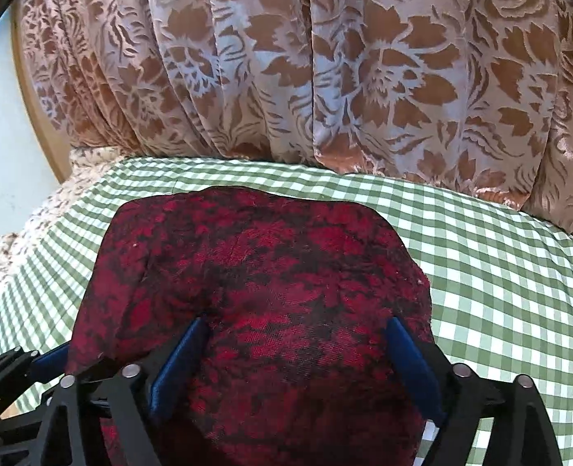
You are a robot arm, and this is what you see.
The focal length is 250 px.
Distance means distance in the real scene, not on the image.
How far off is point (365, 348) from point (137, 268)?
121 mm.
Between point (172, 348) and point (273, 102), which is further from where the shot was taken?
Point (273, 102).
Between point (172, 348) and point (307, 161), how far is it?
368 mm.
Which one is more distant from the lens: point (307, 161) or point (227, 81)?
Point (307, 161).
